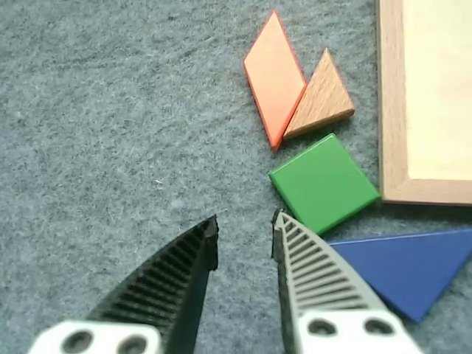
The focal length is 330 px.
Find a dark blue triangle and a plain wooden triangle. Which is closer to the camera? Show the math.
Dark blue triangle: at (409, 266), depth ≈ 13.1 cm
Plain wooden triangle: at (321, 99), depth ≈ 15.4 cm
Compare the depths: 13.1 < 15.4
Closer to the camera: dark blue triangle
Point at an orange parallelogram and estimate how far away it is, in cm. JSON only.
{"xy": [274, 77], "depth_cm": 16.2}
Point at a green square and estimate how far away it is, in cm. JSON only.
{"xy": [324, 182], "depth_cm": 14.6}
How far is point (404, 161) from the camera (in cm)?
14.3
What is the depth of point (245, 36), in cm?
18.2
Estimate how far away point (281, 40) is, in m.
0.165
